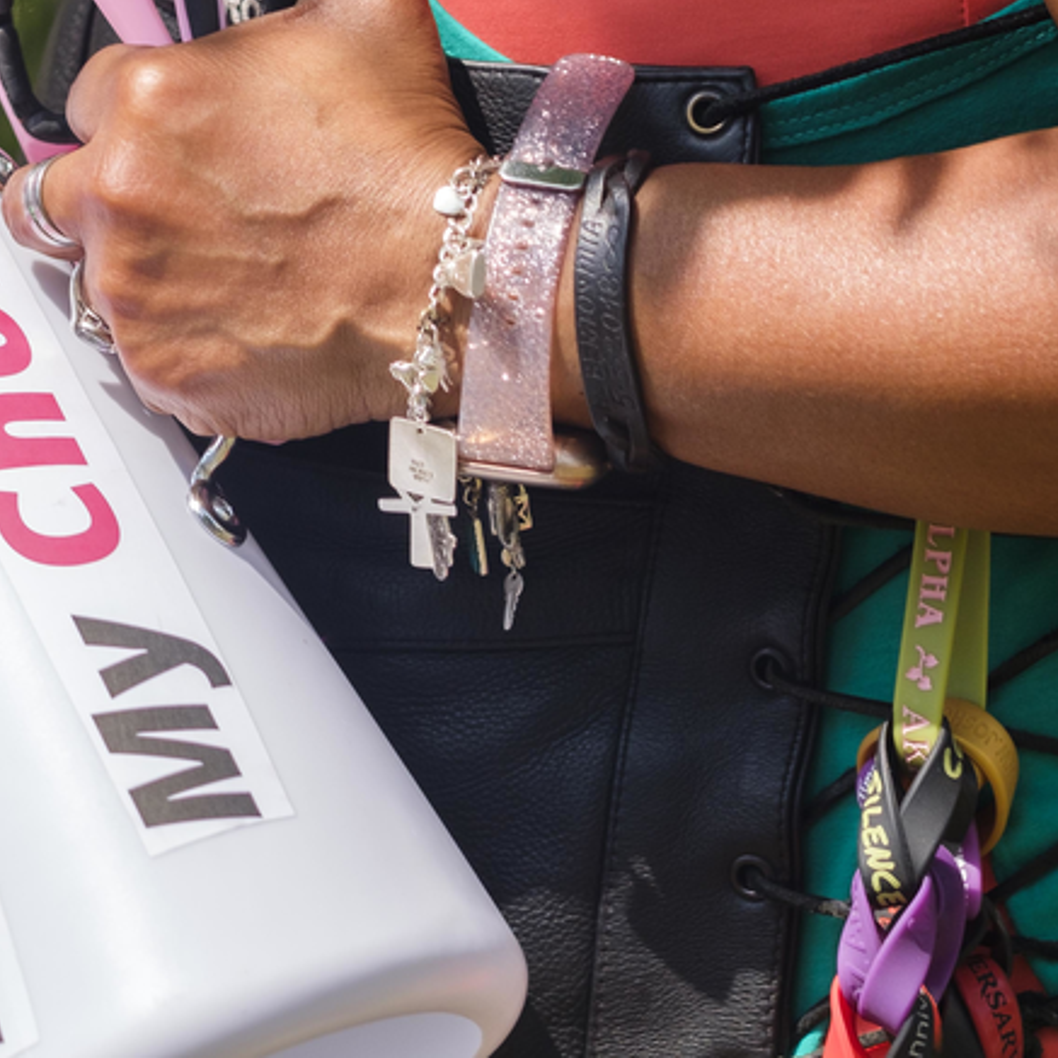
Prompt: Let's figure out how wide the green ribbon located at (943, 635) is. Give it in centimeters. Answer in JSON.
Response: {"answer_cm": 2}

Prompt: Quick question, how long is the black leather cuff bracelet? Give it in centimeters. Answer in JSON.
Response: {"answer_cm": 7}

